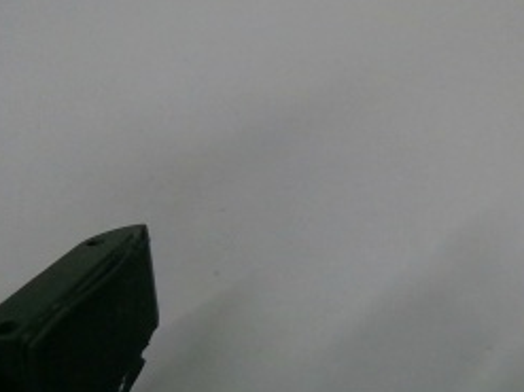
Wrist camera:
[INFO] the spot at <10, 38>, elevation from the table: 0.0 cm.
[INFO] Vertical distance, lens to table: 11.3 cm.
